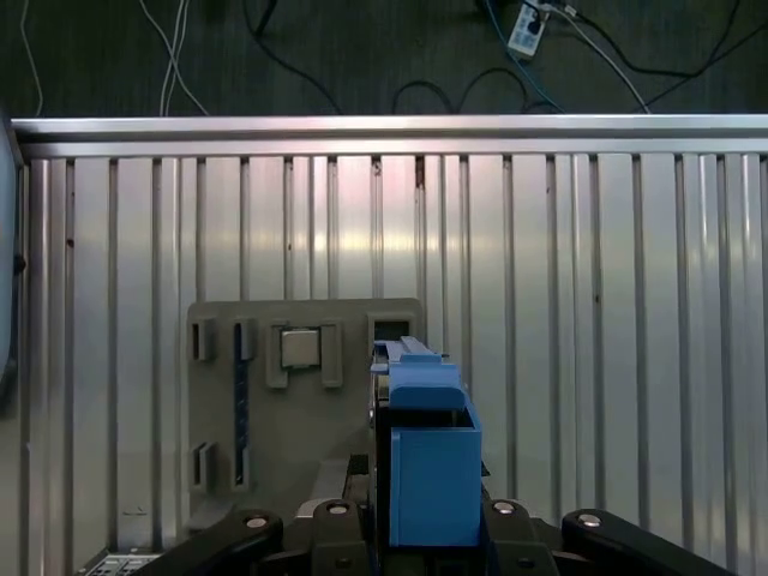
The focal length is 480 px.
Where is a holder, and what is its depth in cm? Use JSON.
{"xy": [301, 409], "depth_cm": 41.8}
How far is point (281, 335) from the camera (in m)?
0.41
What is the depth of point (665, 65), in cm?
129.6
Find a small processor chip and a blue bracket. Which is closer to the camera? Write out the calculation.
Small processor chip: pixel (298, 348), depth ~ 41.1 cm
Blue bracket: pixel (426, 461), depth ~ 11.3 cm
Depths: 11.3 < 41.1
Closer: blue bracket
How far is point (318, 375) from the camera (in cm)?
41.8
